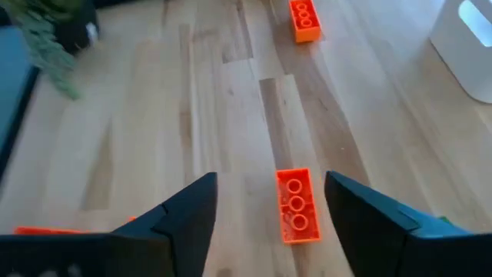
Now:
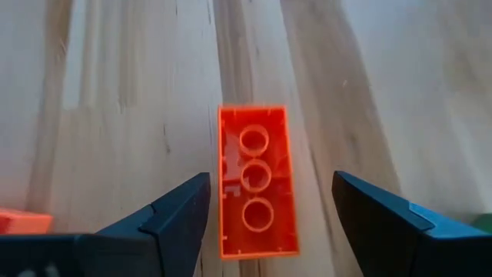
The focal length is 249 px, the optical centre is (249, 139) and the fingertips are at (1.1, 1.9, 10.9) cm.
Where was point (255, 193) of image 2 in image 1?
[297, 211]
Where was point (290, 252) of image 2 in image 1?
[315, 239]
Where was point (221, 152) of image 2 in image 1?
[279, 193]
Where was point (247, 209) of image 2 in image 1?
[294, 219]
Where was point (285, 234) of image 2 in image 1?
[313, 230]
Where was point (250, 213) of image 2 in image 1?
[295, 221]
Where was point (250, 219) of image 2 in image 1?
[296, 224]
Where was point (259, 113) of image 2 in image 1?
[296, 172]
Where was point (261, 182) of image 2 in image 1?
[299, 206]
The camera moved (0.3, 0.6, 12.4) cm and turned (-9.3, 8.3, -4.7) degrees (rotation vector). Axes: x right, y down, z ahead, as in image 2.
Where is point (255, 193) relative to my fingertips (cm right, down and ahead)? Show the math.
In image 1: (297, 211)
Lens distortion: small
Corrected for the turn = (297, 211) rotated by (9.3, -8.3, 4.7) degrees = (255, 170)
Parallax in y = 170 - 193 = -23 px
Pixels from centre = 170 - 139 = 31 px
Depth = (focal length * move down - pixels from centre * move ahead) / parallax = (249 * 0.6 - 31 * 12.4) / (-23) = (149.4 - 384.4) / (-23) = -235 / (-23) = 10.2 cm
Right of the camera = (x - centre x) * depth / focal length = (255 - 249) * 10.2 / 249 = 0.2 cm
Down from the camera = (y - centre y) * depth / focal length = (193 - 139) * 10.2 / 249 = 2.2 cm
Offset = (right, down, depth) - fingertips = (0.2, 2.2, 10.2) - (1.1, 1.9, 10.9) = (-0.9, 0.3, -0.7) cm
Between the fingers? yes
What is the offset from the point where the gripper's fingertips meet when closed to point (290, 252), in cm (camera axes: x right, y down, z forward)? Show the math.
In image 1: (315, 239)
Lens distortion: small
Corrected for the turn = (315, 239) rotated by (9.3, -8.3, 4.7) degrees = (269, 196)
Parallax in y = 196 - 252 = -56 px
Pixels from centre = 196 - 139 = 57 px
Depth = (focal length * move down - pixels from centre * move ahead) / parallax = (249 * 0.6 - 57 * 12.4) / (-56) = (149.4 - 706.8) / (-56) = -557.4 / (-56) = 10.0 cm
Right of the camera = (x - centre x) * depth / focal length = (290 - 249) * 10.0 / 249 = 1.6 cm
Down from the camera = (y - centre y) * depth / focal length = (252 - 139) * 10.0 / 249 = 4.5 cm
Offset = (right, down, depth) - fingertips = (1.6, 4.5, 10.0) - (1.1, 1.9, 10.9) = (0.5, 2.6, -0.9) cm
Between the fingers? no
